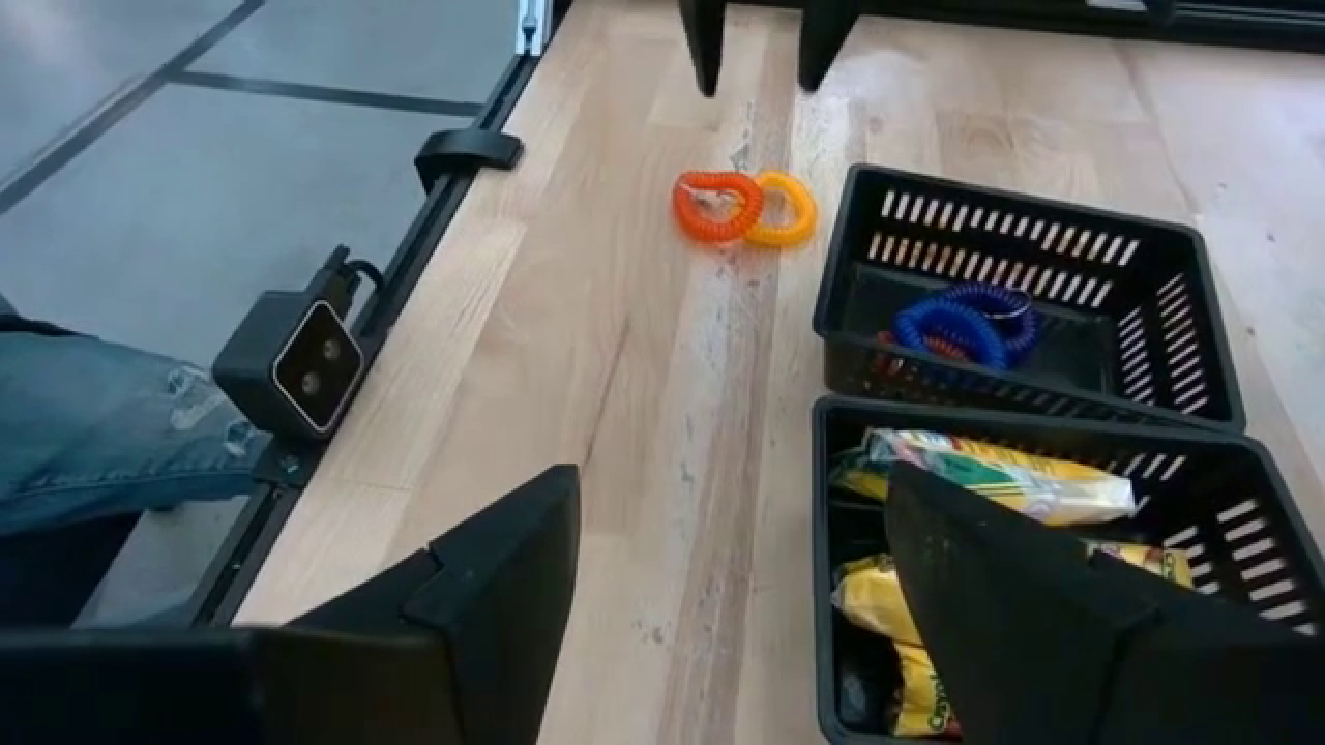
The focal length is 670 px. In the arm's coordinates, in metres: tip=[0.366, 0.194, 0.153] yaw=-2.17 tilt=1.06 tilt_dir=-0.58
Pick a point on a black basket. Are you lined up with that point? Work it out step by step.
Black basket: at (1129, 363)
Spot straight below the gripper: (711, 721)
Error right in the picture ≈ 0.196 m
Error up in the picture ≈ 0.146 m
Picture right, in the arm's axes = (cos(yaw), sin(yaw)) = (cos(-2.17), sin(-2.17)) = (-0.564, -0.826)
Picture up, in the arm's axes = (-sin(yaw), cos(yaw)) = (0.826, -0.564)
Move = error right * picture right + error up * picture up = 0.196 * (-0.564, -0.826) + 0.146 * (0.826, -0.564) = (0.010, -0.244) m
Target = tip + move = (0.366, 0.194) + (0.010, -0.244) = (0.376, -0.050) m
Distance to move = sqrt(0.010^2 + (-0.244)^2) = 0.244 m
Lined up (within 0.02 m)? 0.244 >= 0.02, so no
